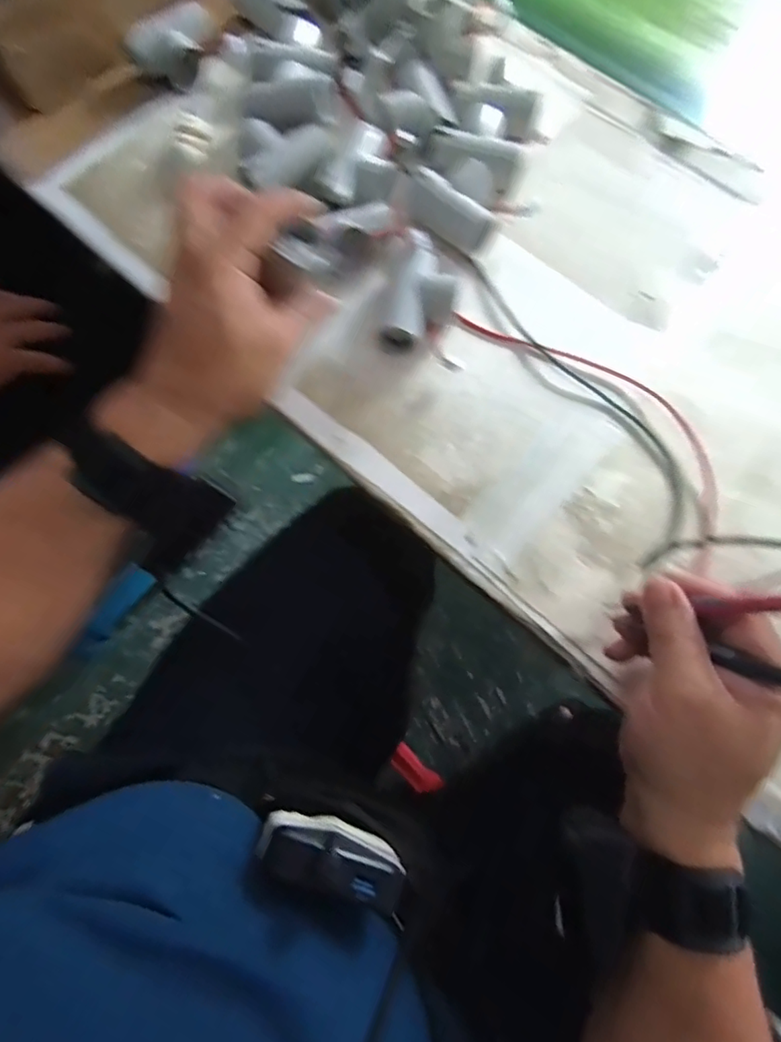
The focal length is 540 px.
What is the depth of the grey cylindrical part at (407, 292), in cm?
40.3
